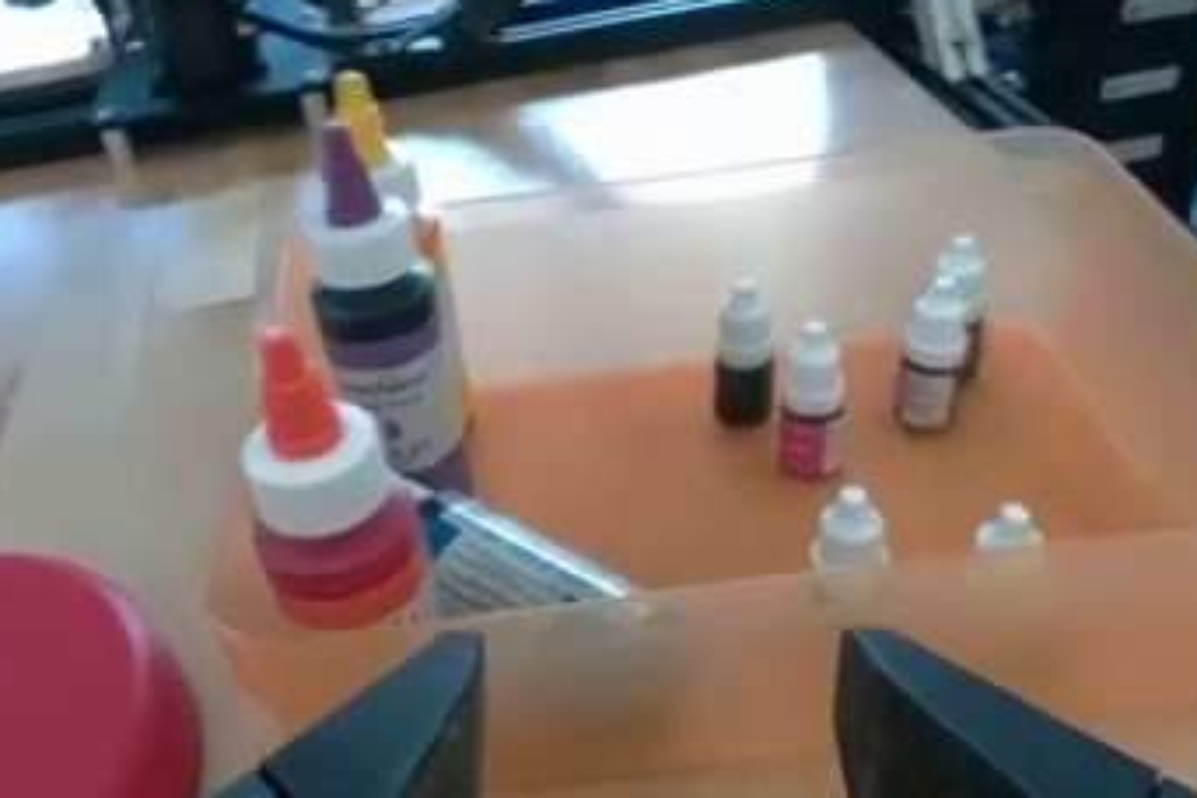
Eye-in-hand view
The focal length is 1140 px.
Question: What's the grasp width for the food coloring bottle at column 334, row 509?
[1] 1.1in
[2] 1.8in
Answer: 1

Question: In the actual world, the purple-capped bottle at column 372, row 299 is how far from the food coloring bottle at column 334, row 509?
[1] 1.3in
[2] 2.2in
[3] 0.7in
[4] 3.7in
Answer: 4

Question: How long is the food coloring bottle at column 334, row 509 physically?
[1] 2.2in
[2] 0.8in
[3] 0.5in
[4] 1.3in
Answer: 1

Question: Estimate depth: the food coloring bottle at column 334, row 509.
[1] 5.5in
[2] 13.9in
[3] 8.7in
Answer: 3

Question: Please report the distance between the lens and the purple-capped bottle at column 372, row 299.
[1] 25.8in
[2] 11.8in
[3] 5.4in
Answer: 2

